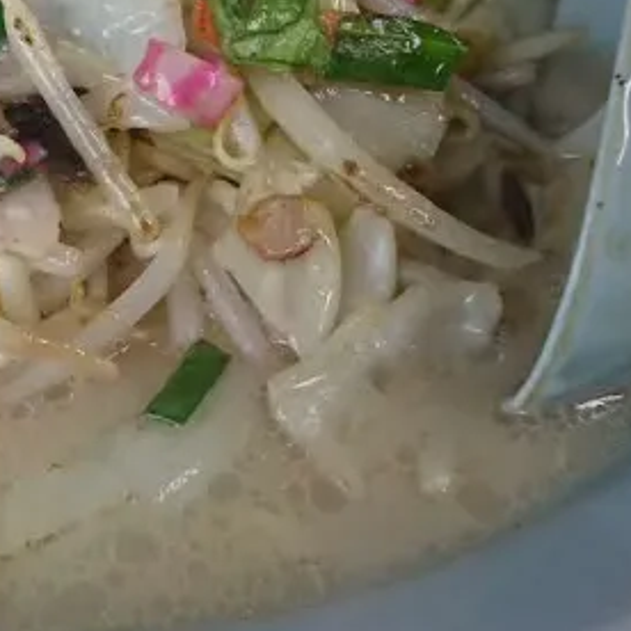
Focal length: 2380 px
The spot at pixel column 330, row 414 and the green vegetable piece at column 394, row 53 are 5 cm apart.
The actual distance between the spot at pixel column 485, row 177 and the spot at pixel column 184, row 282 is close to 5 cm.
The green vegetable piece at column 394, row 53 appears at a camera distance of 35 cm.
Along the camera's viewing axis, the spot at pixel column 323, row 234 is 34 cm out.
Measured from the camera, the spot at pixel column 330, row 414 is 33 cm away.
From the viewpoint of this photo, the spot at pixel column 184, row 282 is 35 cm away.
